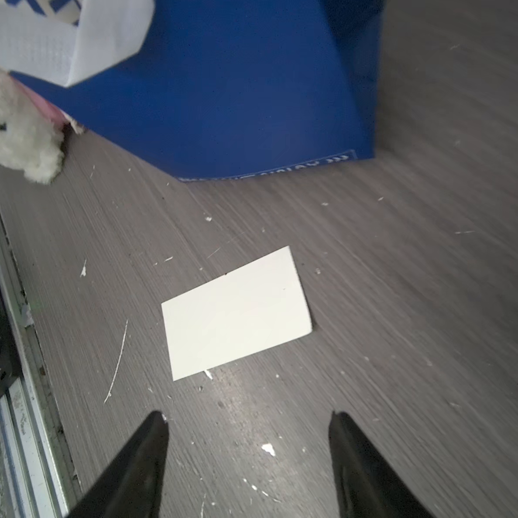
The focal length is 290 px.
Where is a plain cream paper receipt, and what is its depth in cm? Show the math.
Location: (244, 313)
Edges: (218, 277), (246, 355)
Apparent span = √((246 − 218)² + (355 − 277)²) = 83 px
Actual span ≈ 6.9 cm
Distance = focal length × actual span / apparent span = 290 × 6.9 / 83 = 24.1 cm
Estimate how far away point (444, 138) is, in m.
0.21
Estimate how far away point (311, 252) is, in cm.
23.9
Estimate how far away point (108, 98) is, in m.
0.19
